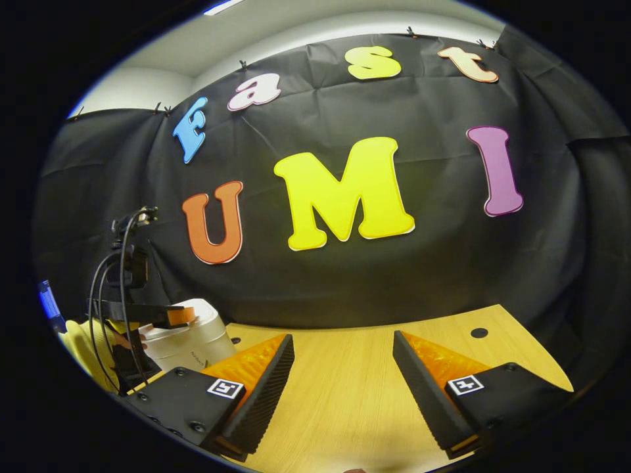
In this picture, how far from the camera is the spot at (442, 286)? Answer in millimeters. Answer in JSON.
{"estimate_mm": 519}
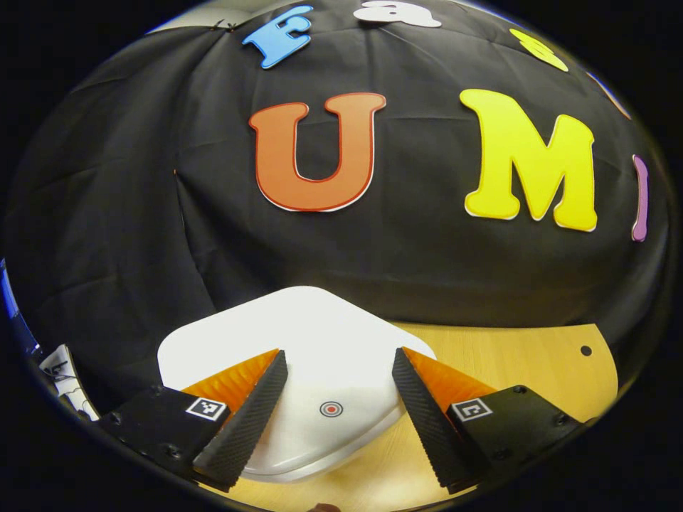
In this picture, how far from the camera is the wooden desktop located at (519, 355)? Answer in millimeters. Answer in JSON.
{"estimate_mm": 354}
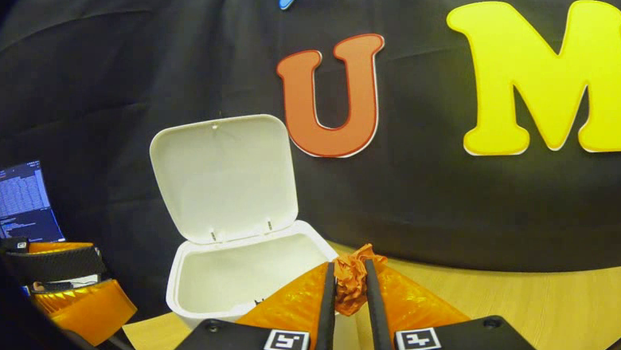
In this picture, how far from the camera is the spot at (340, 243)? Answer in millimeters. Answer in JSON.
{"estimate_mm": 716}
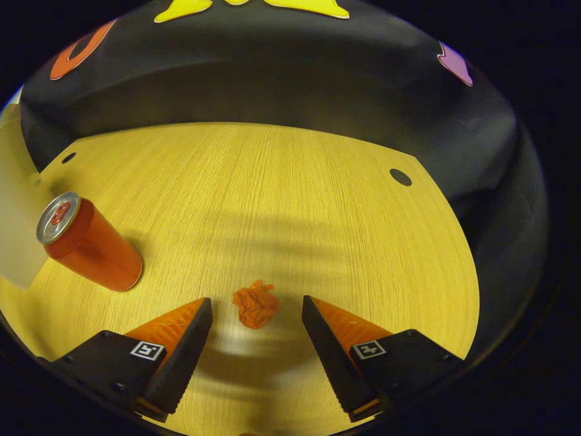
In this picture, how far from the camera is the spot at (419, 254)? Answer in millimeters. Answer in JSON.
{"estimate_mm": 236}
